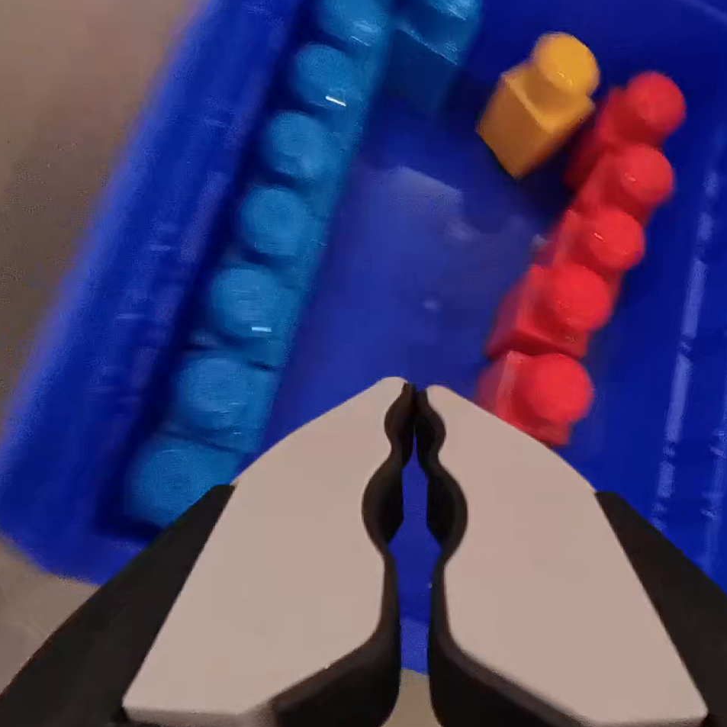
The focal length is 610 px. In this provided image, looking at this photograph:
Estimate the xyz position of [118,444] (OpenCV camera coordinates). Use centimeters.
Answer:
(-7.6, 2.7, 19.9)

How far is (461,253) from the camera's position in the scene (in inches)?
11.78

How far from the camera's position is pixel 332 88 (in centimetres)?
24.1

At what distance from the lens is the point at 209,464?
0.197m

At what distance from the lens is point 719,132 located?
28.2 cm

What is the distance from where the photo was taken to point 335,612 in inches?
2.89

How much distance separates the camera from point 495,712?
0.213 feet

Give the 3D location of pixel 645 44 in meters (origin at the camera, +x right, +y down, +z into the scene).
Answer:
(0.131, -0.143, 0.287)

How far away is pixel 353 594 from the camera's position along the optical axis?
2.98 inches

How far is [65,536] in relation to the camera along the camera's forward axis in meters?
0.181

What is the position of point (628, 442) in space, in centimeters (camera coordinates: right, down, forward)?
(11.8, 3.6, 26.0)

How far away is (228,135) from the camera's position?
0.736 ft
